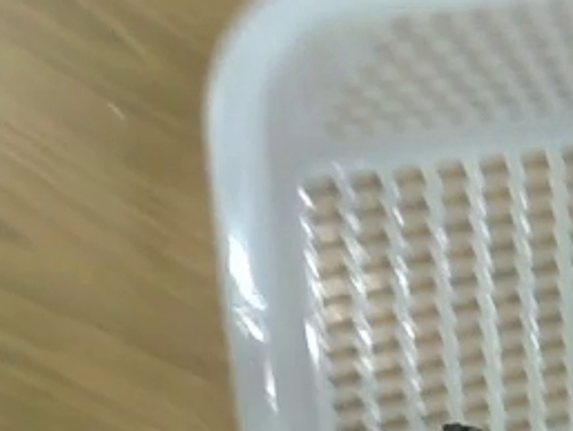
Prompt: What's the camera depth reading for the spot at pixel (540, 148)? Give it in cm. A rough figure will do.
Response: 33 cm

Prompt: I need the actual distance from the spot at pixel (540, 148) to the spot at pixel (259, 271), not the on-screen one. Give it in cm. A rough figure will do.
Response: 17 cm

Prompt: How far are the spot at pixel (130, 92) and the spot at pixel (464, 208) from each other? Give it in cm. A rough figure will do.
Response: 13 cm

